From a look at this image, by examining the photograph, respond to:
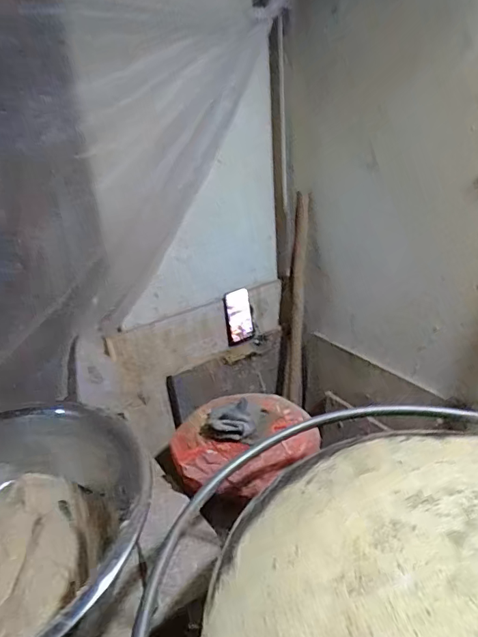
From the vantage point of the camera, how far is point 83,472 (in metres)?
0.98

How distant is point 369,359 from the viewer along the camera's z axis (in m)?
1.29

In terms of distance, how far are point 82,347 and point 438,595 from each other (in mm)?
862

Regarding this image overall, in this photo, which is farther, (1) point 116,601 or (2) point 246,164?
(2) point 246,164

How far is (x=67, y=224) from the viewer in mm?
1057

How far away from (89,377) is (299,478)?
59.5cm

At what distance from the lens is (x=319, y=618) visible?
0.52 meters

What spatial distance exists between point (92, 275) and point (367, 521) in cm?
82.5

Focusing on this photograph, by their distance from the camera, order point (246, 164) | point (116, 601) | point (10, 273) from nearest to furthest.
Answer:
1. point (116, 601)
2. point (10, 273)
3. point (246, 164)

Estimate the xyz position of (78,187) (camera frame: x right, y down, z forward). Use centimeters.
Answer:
(-34.8, -28.4, 99.6)

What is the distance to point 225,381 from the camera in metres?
1.34

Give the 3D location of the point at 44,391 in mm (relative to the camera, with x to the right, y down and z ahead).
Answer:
(-457, 171, 1078)

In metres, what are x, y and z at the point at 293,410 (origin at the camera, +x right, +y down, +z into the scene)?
(0.132, 0.225, 1.115)

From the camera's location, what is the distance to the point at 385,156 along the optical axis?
3.750 ft

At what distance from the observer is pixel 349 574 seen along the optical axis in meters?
0.56

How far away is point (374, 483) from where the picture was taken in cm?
69.0

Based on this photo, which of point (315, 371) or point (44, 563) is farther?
point (315, 371)

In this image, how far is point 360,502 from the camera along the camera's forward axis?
0.66 meters

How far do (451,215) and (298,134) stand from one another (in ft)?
1.47

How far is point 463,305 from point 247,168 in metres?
0.64

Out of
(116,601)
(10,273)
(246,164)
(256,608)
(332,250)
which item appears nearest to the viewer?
(256,608)

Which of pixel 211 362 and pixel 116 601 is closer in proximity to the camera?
pixel 116 601

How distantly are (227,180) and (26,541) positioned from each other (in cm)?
93.5
